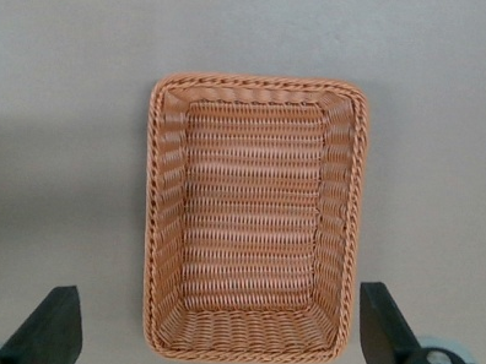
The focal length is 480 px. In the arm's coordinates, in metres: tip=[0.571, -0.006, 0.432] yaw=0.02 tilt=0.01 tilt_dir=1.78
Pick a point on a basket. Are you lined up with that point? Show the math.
Basket: pixel (255, 157)
Spot straight below the gripper: (240, 132)
Offset right in the image ~ 0.018 m
Offset up in the image ~ -0.031 m
Image right, in the arm's axes = (cos(yaw), sin(yaw)) = (cos(0.02), sin(0.02)) = (1.000, 0.020)
Image up, in the arm's axes = (-sin(yaw), cos(yaw)) = (-0.020, 1.000)
Move = offset right * image right + offset up * image up = 0.018 * (1.000, 0.020) + (-0.031) * (-0.020, 1.000) = (0.019, -0.031) m
New position = tip + move = (0.571, -0.006) + (0.019, -0.031) = (0.590, -0.037) m
Length of the move = sqrt(0.019**2 + (-0.031)**2) = 0.036 m
Lined up (within 0.02 m)? 0.036 >= 0.02, so no
